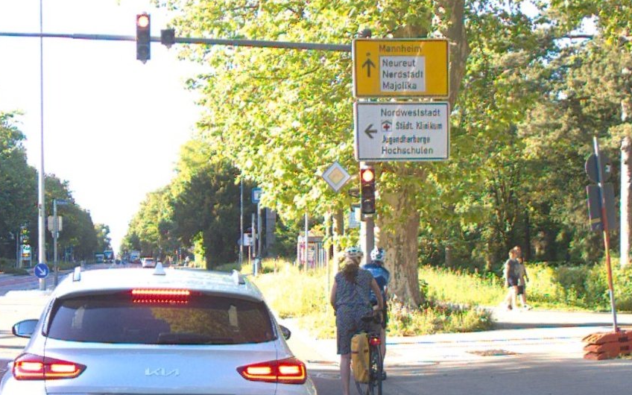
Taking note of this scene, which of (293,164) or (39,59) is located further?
(39,59)

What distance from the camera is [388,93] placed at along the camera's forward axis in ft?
74.6

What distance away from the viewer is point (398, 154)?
74.5 ft

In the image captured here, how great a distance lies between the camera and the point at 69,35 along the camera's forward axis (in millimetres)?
22414

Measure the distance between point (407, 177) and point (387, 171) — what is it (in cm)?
158

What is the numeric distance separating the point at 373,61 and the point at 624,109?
57.4m

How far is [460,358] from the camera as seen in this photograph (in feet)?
61.2

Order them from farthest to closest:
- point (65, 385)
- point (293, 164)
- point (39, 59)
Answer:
1. point (39, 59)
2. point (293, 164)
3. point (65, 385)

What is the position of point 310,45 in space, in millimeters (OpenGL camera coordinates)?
(-145, 3164, -26561)

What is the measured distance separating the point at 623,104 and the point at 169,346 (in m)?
74.0

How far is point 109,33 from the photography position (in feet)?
74.1

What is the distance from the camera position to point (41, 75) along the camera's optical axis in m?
47.3

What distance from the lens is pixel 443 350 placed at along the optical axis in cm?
2022

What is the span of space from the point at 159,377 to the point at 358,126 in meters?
16.8

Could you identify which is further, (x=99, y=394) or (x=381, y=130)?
(x=381, y=130)

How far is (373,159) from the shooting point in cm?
2257

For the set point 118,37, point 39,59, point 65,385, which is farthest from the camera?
point 39,59

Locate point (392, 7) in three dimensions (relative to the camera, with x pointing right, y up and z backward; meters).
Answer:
(1.62, 3.90, -26.55)

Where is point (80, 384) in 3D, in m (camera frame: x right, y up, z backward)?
(-1.19, -0.91, -5.99)

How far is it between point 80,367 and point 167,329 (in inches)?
19.2

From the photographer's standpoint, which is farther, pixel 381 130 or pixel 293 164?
pixel 293 164

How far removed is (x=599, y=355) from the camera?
17.5 meters

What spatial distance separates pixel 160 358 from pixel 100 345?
320 millimetres
